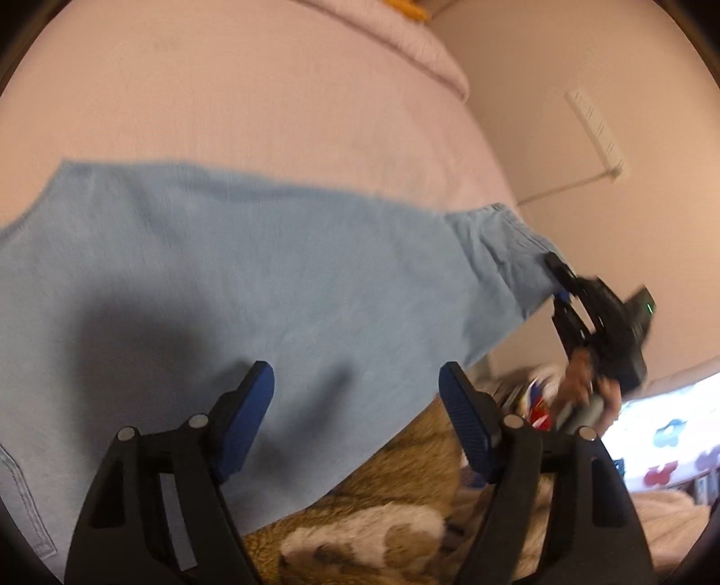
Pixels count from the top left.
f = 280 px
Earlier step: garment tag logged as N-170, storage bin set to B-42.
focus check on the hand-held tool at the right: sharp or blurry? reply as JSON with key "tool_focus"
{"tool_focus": "blurry"}
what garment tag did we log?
N-170
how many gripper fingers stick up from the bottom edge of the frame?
Two gripper fingers stick up from the bottom edge.
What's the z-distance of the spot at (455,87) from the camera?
About 0.645 metres.
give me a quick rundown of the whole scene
A light blue garment is stretched across a pink-covered surface, with a black gripper's fingers in the foreground. A hand at the right holds another black gripper at the far end of the garment. Brown and beige fabric lies below, and a white power strip is on the pale wall.
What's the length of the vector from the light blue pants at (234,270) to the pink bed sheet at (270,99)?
About 0.169 metres.
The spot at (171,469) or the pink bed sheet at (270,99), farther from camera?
The pink bed sheet at (270,99).
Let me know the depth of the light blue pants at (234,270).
About 0.132 metres.
